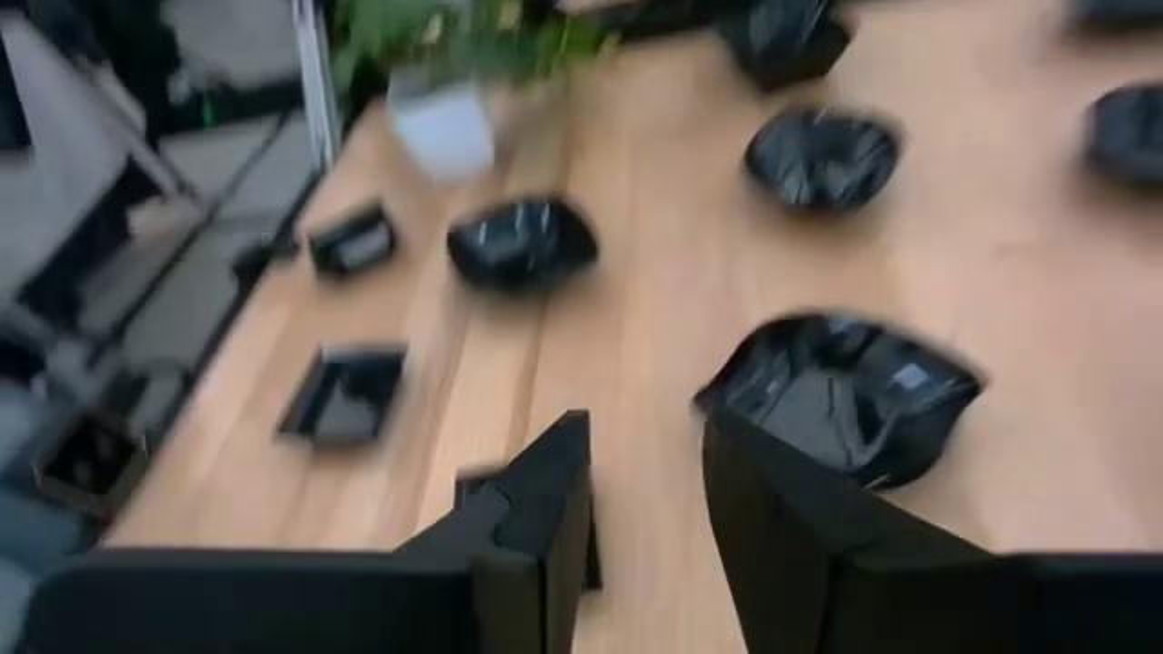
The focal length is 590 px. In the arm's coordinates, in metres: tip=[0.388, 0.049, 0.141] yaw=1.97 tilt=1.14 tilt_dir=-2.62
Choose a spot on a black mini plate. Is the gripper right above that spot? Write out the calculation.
Black mini plate: pixel (337, 411)
Where the gripper would land: (719, 653)
Error right in the image: about -0.184 m
Error up in the image: about 0.128 m
Image right, in the arm's axes = (cos(yaw), sin(yaw)) = (cos(1.97), sin(1.97)) = (-0.389, 0.921)
Image up, in the arm's axes = (-sin(yaw), cos(yaw)) = (-0.921, -0.389)
Move = error right * image right + error up * image up = -0.184 * (-0.389, 0.921) + 0.128 * (-0.921, -0.389) = (-0.046, -0.219) m
New position = tip + move = (0.388, 0.049) + (-0.046, -0.219) = (0.342, -0.170) m
Length of the move = sqrt((-0.046)^2 + (-0.219)^2) = 0.224 m
Lined up (within 0.02 m)? 0.224 >= 0.02, so no
